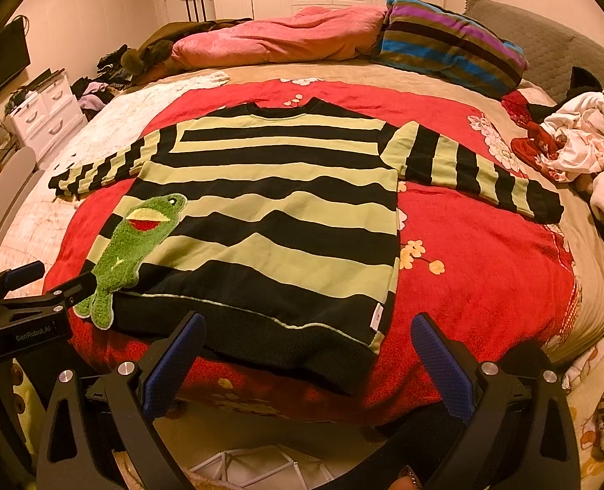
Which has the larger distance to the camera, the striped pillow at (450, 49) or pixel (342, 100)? striped pillow at (450, 49)
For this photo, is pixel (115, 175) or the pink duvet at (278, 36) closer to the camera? pixel (115, 175)
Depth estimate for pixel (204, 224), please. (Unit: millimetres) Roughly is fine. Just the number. 288
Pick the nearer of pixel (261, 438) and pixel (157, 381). pixel (157, 381)
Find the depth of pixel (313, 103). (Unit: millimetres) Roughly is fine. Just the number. 461
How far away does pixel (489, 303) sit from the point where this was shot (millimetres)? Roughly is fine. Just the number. 213
